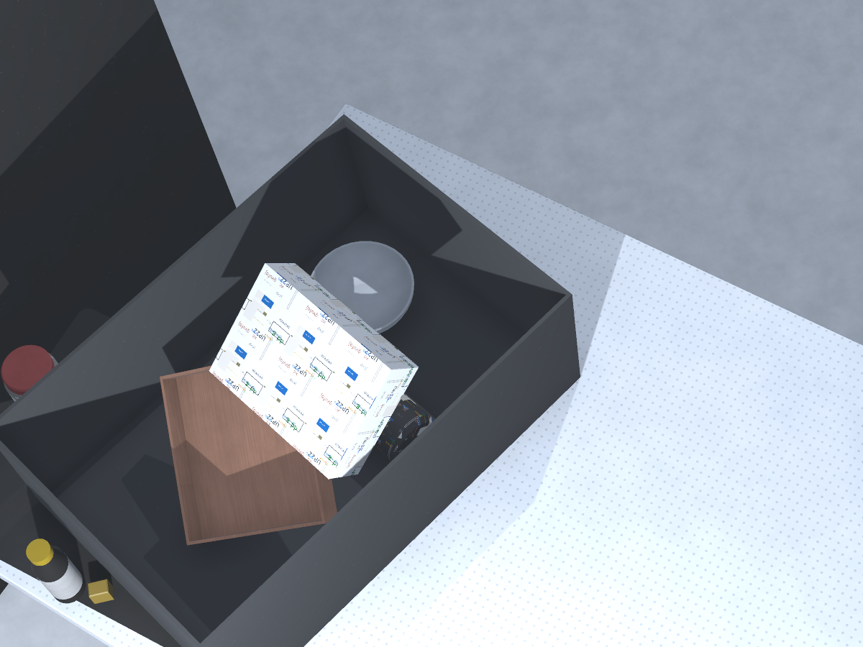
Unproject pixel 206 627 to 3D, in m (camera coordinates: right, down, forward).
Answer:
(-0.279, 0.377, 2.241)

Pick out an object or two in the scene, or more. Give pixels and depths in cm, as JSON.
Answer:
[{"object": "tray", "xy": [236, 465], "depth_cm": 226.6}, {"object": "block", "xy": [101, 591], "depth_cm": 225.3}]

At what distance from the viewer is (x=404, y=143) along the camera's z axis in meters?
2.56

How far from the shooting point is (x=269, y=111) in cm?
352.1

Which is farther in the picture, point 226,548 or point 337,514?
point 226,548

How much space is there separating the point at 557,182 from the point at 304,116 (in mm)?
519

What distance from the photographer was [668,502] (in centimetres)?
225.2

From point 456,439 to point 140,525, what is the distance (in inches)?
17.52

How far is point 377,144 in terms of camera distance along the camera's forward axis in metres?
2.29

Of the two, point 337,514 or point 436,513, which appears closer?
point 337,514

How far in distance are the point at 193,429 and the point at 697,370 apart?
2.132ft

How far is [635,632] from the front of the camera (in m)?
2.18

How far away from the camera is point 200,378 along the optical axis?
2290 mm

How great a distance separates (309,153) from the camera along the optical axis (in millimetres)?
2309

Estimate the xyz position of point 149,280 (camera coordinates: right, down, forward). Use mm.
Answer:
(-478, -74, 3068)

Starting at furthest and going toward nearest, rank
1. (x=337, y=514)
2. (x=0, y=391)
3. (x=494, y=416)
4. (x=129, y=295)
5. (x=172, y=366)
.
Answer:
(x=129, y=295) → (x=0, y=391) → (x=172, y=366) → (x=494, y=416) → (x=337, y=514)

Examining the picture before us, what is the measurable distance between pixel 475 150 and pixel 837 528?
1404 mm

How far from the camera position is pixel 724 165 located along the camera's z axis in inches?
131.53
